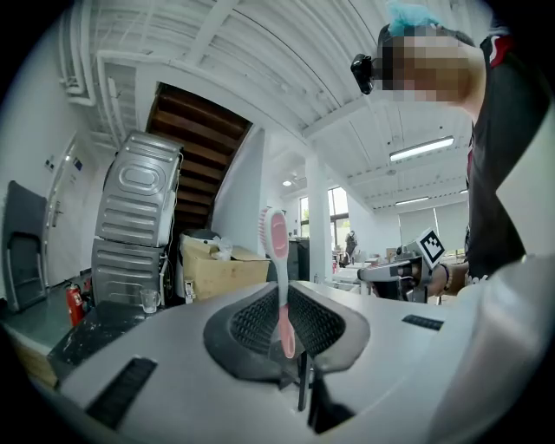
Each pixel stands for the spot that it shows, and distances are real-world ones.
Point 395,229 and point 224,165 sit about 630cm from each other.
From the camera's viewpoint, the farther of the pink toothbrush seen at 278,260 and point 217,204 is point 217,204.
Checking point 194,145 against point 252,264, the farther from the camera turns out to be point 194,145.
